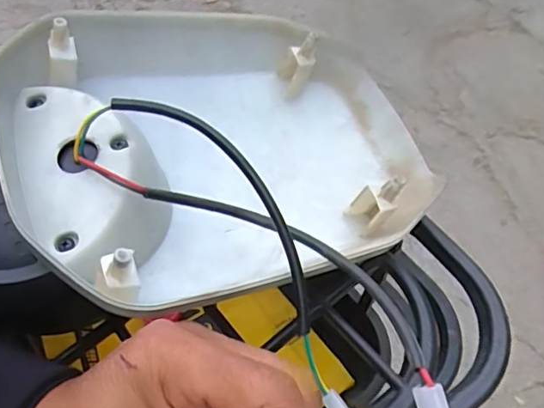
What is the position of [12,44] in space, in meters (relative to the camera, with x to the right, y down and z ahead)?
(-0.133, -0.082, 0.257)

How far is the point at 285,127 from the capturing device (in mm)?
347

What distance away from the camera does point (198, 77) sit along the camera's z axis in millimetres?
337

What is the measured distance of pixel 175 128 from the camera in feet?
1.039

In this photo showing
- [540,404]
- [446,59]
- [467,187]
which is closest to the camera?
[540,404]

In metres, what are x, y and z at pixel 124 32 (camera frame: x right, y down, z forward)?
(-0.087, -0.101, 0.304)

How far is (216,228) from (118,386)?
0.409 ft

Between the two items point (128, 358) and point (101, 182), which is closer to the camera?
point (128, 358)

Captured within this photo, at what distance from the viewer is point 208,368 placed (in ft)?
0.581

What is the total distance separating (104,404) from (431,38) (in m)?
1.545

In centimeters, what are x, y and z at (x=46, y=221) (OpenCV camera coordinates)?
(-10.5, 0.8, 23.3)

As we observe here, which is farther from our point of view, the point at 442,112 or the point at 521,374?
the point at 442,112

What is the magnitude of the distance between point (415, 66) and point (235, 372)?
4.538 feet

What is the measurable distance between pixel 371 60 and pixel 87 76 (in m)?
1.203

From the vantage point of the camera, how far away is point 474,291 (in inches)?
12.11

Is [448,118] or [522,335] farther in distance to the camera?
[448,118]

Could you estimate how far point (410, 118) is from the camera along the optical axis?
4.283 ft

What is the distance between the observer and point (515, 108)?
1405 millimetres

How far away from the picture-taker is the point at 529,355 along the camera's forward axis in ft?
3.334

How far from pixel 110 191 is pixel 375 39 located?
138.2 cm

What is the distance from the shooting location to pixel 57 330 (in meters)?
0.261

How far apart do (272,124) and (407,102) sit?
1063mm

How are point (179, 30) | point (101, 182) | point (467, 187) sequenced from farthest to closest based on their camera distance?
point (467, 187)
point (179, 30)
point (101, 182)
